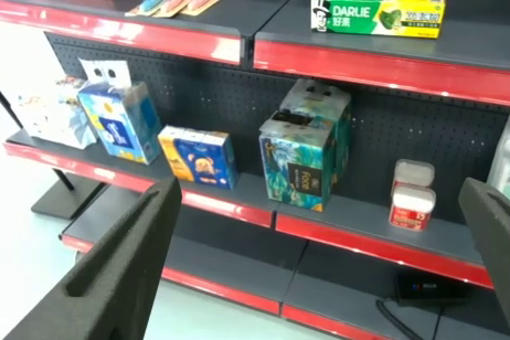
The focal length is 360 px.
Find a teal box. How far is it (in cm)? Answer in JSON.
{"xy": [120, 109], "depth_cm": 80.2}
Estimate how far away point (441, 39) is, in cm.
51.0
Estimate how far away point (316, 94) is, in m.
0.78
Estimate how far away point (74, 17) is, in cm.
61.0
